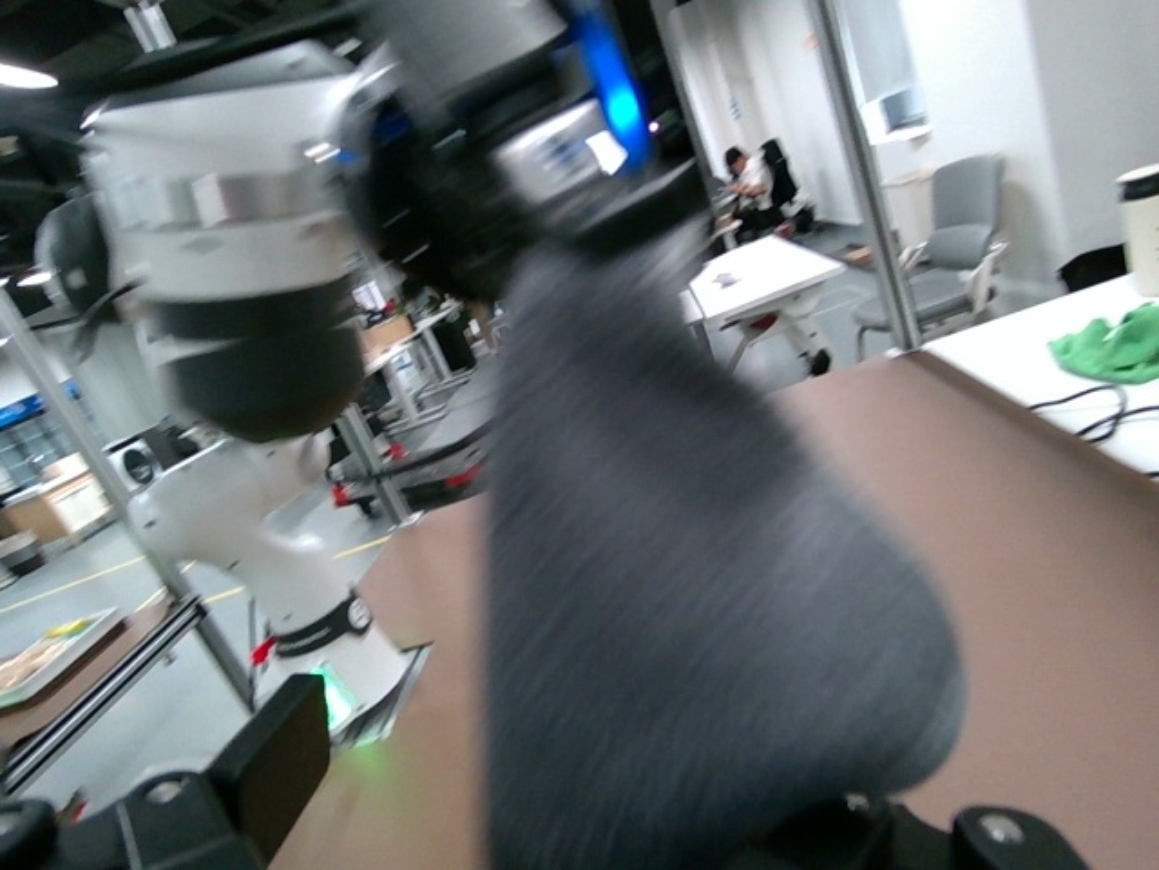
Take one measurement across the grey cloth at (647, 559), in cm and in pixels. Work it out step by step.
Actual size: about 6.9 cm
Opposite edges: (486, 559), (913, 559)
Size in pixels = 913 - 486 = 427 px
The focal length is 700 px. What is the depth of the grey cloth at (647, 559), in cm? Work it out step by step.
Distance = focal length * actual size / size in pixels = 700 * 6.9 / 427 = 11.3 cm
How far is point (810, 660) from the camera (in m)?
0.101
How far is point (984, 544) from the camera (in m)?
0.758
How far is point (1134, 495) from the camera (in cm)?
74.0
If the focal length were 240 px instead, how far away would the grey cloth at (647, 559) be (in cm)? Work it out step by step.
Distance = focal length * actual size / size in pixels = 240 * 6.9 / 427 = 3.9 cm
